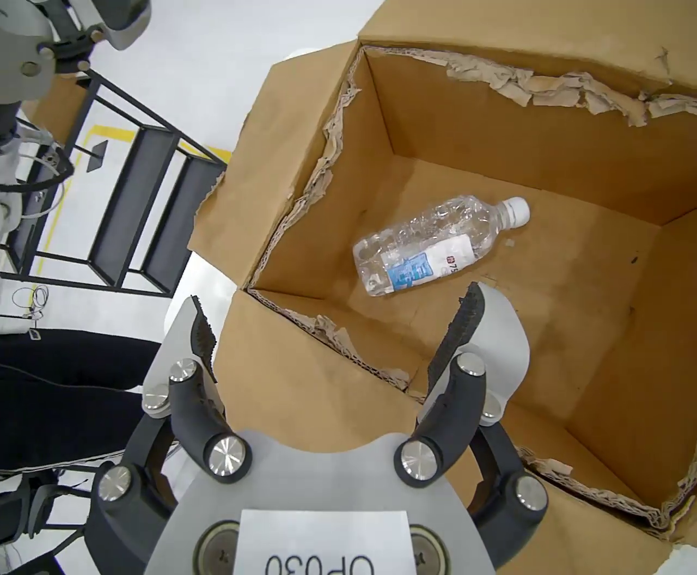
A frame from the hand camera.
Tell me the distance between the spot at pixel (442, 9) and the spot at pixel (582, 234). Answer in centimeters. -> That's roughly 25.2 cm.
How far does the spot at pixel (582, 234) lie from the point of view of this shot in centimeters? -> Its depth is about 25.2 cm.
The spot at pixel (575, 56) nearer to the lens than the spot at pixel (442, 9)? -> yes
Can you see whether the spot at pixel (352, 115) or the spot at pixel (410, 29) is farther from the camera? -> I think the spot at pixel (352, 115).
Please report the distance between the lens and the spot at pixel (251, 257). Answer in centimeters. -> It's roughly 24.3 cm from the lens.
